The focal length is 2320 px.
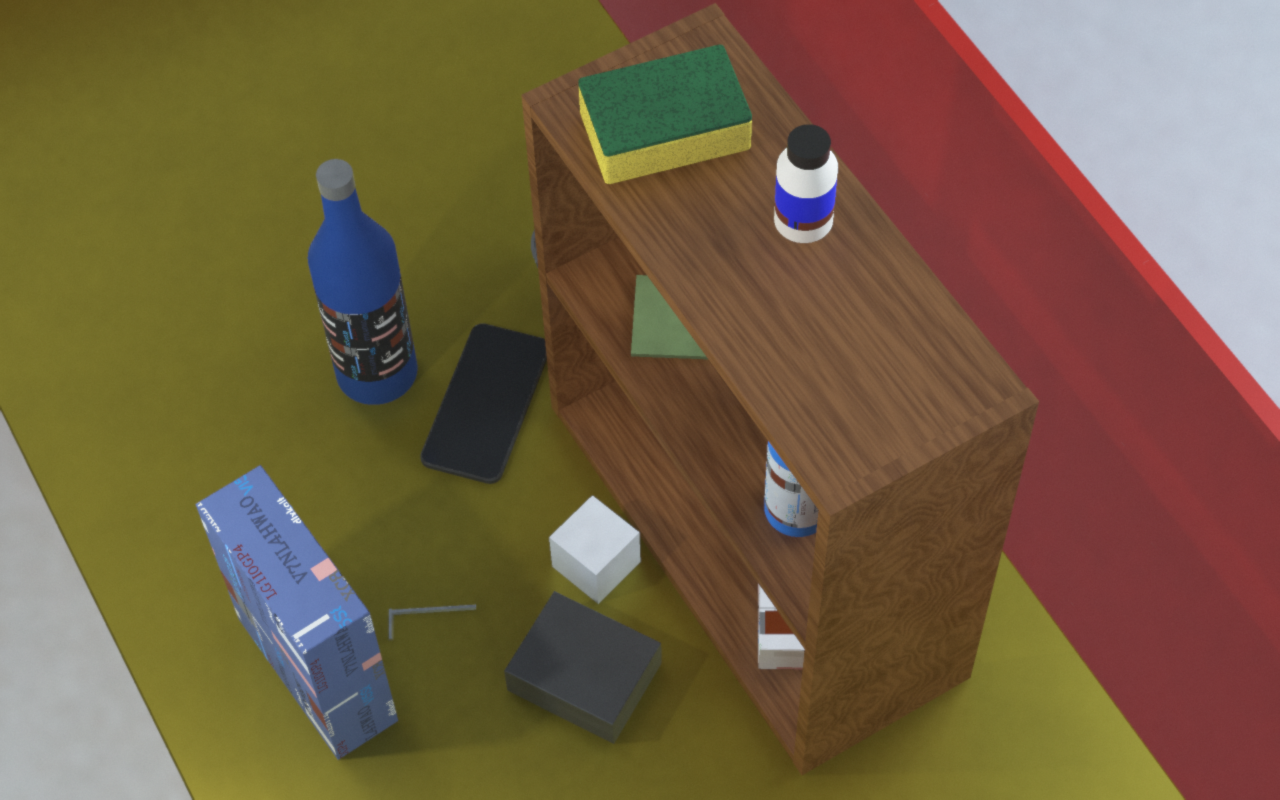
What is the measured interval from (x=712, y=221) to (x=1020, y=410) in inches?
10.40

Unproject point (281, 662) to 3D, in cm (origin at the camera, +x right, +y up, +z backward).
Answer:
(-29.7, -21.7, -191.8)

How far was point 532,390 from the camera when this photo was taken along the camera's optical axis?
2126mm

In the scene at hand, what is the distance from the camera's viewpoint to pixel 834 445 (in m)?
1.576

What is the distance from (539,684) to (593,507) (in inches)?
6.59

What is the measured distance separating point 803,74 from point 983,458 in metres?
1.045

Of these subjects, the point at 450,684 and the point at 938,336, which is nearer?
the point at 938,336

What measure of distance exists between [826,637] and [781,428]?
0.210m

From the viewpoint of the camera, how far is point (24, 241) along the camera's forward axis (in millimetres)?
2233

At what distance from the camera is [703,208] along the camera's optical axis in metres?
1.681

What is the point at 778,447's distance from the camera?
1.580 metres

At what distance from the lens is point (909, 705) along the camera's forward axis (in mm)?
1945

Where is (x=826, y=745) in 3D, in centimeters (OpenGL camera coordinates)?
(15.4, -28.5, -190.8)

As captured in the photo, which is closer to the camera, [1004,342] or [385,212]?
[385,212]

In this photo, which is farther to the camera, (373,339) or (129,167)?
(129,167)

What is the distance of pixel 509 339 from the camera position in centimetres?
215.5

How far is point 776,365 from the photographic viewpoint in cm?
161.0
